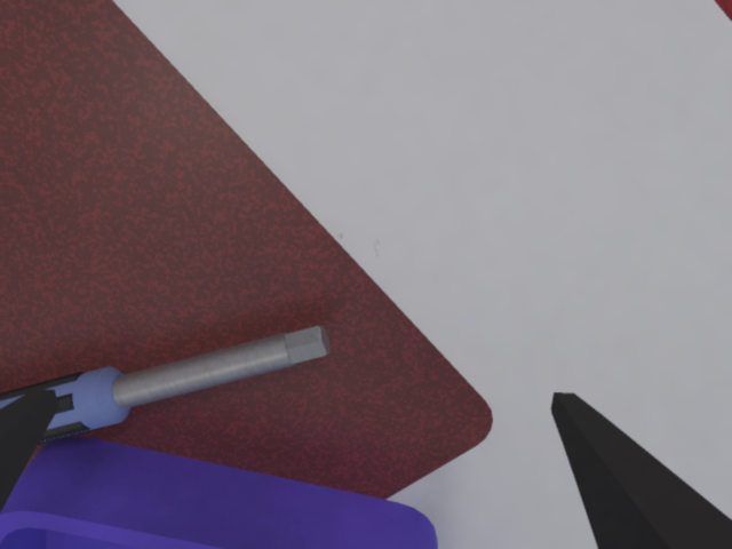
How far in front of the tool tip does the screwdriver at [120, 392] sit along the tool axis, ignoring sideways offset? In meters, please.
0.043m or so.
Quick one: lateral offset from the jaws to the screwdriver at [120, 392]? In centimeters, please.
Probably 5.7cm to the left.
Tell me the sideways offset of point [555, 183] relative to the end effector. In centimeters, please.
That's 6.0cm to the right.
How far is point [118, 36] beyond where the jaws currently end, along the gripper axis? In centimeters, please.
Roughly 5.4cm ahead of the tips.
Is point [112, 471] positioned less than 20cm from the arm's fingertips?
yes
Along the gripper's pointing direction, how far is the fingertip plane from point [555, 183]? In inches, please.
2.0in forward.
